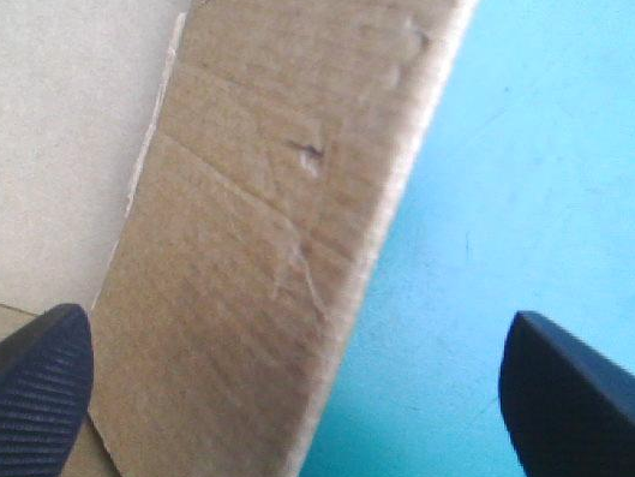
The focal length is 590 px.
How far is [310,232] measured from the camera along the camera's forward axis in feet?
0.38

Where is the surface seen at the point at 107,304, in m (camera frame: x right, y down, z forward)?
(-0.067, 0.021, 0.188)

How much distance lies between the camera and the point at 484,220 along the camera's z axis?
0.692 feet

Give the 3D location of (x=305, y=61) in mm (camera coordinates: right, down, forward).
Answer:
(-2, -37, 123)

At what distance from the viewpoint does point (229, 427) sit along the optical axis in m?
0.13

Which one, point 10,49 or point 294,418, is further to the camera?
point 10,49

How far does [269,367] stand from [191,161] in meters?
0.06

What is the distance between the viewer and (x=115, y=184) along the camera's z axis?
0.20 m

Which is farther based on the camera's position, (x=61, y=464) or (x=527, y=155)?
(x=527, y=155)

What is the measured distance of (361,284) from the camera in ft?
0.35

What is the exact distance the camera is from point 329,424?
0.23 meters

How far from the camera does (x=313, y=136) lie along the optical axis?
0.12 metres

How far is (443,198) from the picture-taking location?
0.21 meters

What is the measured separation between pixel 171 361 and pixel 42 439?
49mm

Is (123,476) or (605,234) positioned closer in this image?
(123,476)

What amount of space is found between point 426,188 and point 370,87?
105mm

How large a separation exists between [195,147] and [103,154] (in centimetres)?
6.0

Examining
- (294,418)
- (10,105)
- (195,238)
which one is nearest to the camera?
(294,418)

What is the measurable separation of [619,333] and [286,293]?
0.16 meters

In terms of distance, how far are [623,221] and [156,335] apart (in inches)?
6.40

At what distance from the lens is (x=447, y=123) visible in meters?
0.20

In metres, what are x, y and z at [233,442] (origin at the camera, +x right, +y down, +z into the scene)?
(-0.018, 0.042, 0.127)

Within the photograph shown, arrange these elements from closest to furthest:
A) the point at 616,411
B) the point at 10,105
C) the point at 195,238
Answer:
the point at 616,411, the point at 195,238, the point at 10,105
